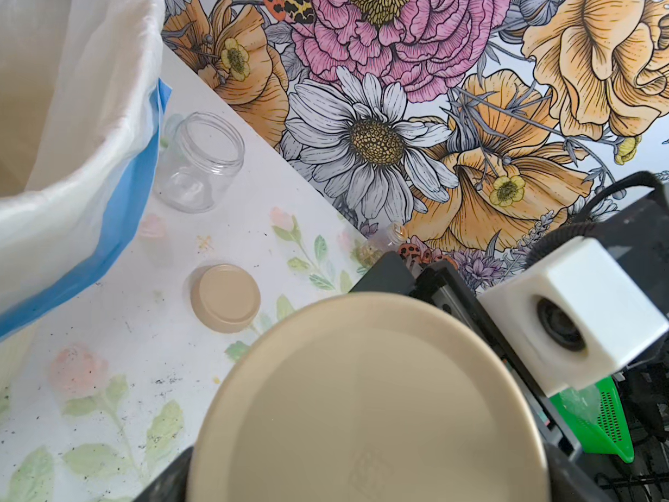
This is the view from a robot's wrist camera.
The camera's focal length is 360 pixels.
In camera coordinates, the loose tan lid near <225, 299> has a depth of 475 mm.
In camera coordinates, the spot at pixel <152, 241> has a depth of 475 mm.
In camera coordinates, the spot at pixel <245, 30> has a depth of 662 mm.
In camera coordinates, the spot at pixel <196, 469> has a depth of 78 mm.
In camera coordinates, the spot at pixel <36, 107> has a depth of 293 mm.
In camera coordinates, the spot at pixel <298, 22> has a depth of 623 mm.
